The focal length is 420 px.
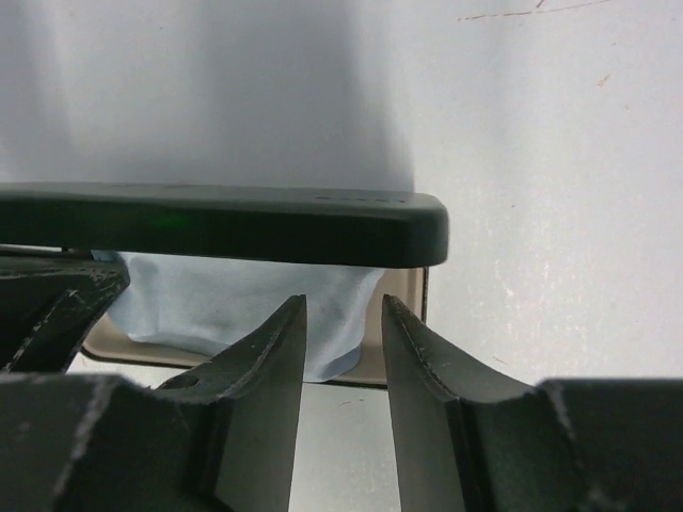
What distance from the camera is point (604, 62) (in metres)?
0.155

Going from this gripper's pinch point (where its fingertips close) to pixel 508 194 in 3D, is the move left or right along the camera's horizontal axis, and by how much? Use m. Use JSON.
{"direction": "right", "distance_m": 0.067}

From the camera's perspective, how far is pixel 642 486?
0.030 metres

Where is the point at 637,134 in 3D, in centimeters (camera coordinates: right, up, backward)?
(11.1, 4.7, -15.7)

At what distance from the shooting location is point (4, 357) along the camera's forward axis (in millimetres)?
140

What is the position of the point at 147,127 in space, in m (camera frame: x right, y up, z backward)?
(-0.089, 0.059, -0.185)

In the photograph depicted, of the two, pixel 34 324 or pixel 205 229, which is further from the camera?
pixel 34 324

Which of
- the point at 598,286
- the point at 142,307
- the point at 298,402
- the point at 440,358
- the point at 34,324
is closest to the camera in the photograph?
the point at 440,358

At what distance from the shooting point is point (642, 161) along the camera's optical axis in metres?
0.159

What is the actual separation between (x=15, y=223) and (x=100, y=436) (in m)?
0.110

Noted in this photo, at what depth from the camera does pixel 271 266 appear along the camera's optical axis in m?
0.186

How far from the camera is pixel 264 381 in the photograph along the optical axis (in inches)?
3.09

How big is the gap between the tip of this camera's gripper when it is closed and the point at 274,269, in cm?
4.9

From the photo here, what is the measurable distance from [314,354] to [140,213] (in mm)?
100

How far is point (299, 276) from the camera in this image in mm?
184

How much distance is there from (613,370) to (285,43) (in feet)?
0.638

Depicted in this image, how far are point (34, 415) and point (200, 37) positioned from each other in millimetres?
180

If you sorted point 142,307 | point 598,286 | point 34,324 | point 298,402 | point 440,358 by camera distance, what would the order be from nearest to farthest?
point 440,358, point 298,402, point 34,324, point 598,286, point 142,307

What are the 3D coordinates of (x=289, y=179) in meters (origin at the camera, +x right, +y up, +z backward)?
(-0.024, 0.034, -0.181)

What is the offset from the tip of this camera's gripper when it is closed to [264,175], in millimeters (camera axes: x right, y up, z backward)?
(-35, 53, -32)

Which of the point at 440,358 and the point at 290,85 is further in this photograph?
the point at 290,85

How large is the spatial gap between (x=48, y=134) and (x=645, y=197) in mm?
260

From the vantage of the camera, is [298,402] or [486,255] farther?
[486,255]

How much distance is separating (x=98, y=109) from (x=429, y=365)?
7.36 inches

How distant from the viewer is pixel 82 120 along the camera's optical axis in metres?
0.189

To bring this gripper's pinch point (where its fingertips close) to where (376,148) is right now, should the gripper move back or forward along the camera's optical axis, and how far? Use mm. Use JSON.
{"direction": "forward", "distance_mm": 23}

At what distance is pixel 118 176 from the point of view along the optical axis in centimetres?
19.2
